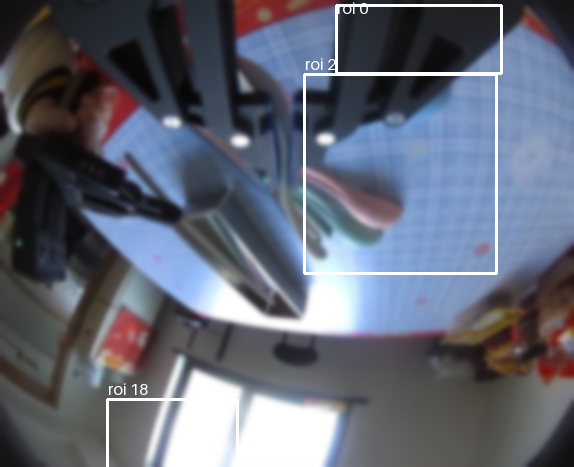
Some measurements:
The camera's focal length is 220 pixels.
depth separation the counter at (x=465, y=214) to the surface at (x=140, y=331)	1.304 m
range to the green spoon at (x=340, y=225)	0.220 m
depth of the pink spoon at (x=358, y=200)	0.191 m
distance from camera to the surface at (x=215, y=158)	0.210 m
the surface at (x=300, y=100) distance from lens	0.065 m
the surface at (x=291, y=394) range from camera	1.058 m
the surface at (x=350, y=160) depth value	0.178 m
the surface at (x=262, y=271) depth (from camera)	0.284 m
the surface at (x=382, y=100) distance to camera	0.061 m
